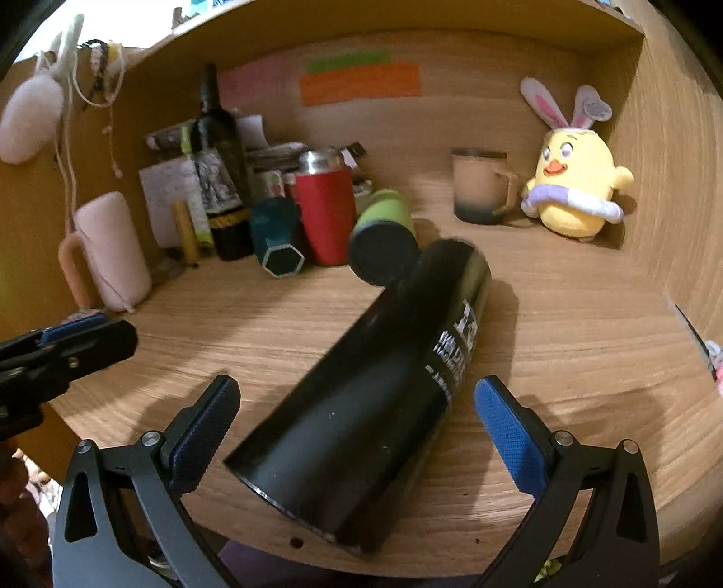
How far does the yellow plush chick at (x=574, y=181) sit from point (x=479, y=96)? Use centimeters. 21.8 centimetres
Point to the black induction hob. not visible
At which pixel can you see a wooden desk, and how far away, in centimeters? (x=565, y=316), 19.2 centimetres
Depth comparison between point (x=336, y=107) and point (x=537, y=362): which is farther? point (x=336, y=107)
In this picture, how far from the camera is the red flask? Use centimeters. 27.8 centimetres
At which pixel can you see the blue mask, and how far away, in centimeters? not in frame
Find a beige mug. Give the pixel, then the depth in centimeters. (x=484, y=190), 35.6 centimetres
